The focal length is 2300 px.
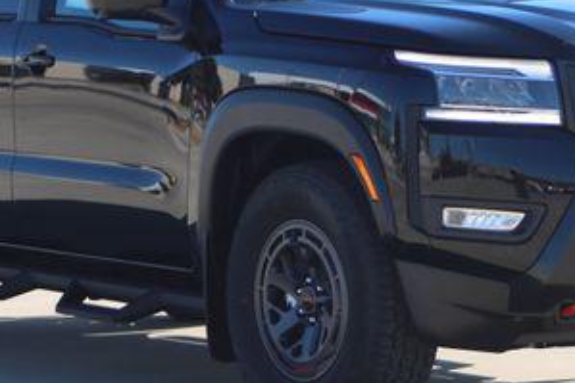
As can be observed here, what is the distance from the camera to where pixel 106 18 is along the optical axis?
8185mm

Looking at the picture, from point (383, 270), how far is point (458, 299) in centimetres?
28

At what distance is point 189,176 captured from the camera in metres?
7.76

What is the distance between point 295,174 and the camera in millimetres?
7330

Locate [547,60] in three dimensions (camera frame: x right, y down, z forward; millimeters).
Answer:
(775, -390, 6862)

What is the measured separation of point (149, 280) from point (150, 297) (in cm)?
16

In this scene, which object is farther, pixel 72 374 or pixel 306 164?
pixel 72 374

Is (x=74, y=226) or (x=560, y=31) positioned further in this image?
(x=74, y=226)

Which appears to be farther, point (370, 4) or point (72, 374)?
point (72, 374)

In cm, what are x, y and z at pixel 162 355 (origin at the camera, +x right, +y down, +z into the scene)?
(-52, 68, 958)

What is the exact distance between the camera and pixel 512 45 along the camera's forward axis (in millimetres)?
6915

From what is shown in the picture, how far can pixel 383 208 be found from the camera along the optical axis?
6975mm

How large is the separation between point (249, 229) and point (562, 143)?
1186 mm

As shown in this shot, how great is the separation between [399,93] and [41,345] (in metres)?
3.45

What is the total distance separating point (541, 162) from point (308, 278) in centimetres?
97

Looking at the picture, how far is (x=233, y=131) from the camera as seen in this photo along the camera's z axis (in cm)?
747

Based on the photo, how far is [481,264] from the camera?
6840 mm

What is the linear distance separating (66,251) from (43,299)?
10.3 feet

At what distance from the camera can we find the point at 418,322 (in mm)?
6947

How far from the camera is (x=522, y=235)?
6.78m

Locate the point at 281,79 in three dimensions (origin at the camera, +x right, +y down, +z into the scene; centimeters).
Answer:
(-2, -36, 732)
